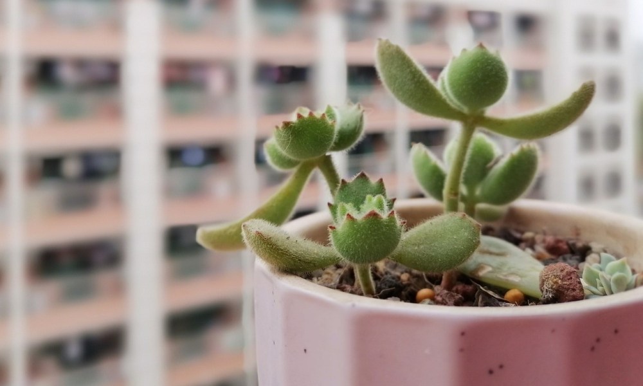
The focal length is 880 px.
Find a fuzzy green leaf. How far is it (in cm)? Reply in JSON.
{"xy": [263, 212], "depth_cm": 20.1}
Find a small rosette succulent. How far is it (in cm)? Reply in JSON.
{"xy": [368, 236], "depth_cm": 16.4}
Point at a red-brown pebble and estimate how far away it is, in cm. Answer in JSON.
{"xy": [561, 284], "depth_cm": 17.6}
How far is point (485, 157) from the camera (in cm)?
21.6
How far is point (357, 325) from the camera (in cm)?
15.9
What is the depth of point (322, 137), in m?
0.183
